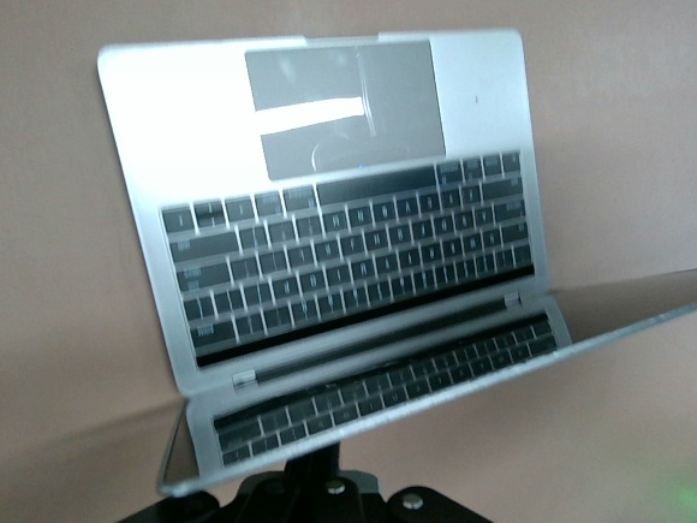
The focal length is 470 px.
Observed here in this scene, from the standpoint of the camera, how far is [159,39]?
281 mm

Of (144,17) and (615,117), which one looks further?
(615,117)

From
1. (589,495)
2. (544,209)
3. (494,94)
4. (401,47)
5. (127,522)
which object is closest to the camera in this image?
(127,522)

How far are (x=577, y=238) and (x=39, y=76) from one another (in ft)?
1.360

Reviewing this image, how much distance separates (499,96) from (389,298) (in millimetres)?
181

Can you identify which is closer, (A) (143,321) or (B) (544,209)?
(A) (143,321)

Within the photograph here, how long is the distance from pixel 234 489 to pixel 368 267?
0.179 m

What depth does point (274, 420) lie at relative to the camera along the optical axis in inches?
10.74

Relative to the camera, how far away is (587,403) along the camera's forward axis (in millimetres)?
434

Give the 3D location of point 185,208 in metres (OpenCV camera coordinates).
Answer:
(-0.101, -0.033, 0.288)

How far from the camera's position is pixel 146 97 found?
276 mm

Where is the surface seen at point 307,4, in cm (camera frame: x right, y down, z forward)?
(-2.8, -17.1, 31.3)

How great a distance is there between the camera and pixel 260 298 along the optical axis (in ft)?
1.014

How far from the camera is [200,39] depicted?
0.290m

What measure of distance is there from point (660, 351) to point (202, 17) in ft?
1.662

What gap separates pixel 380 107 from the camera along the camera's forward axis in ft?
1.088

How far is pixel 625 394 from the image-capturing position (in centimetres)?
45.3
